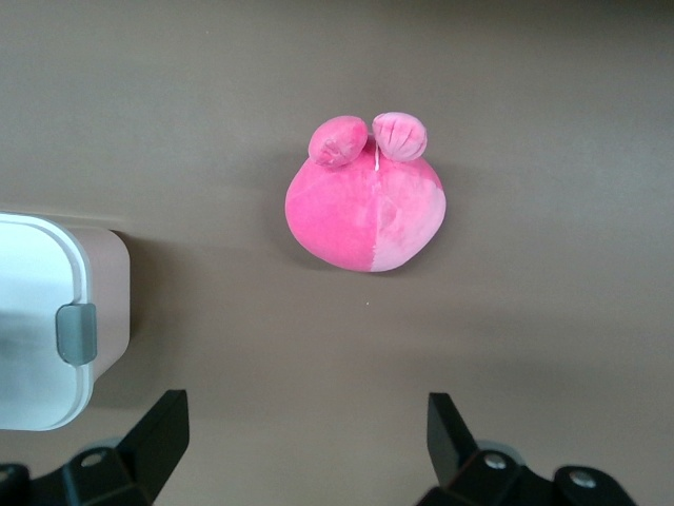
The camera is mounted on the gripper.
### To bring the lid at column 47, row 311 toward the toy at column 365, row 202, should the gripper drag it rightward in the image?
yes

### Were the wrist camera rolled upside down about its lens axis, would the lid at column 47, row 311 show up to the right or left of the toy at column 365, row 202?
right

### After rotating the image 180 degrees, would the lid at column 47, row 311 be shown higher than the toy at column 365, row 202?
yes

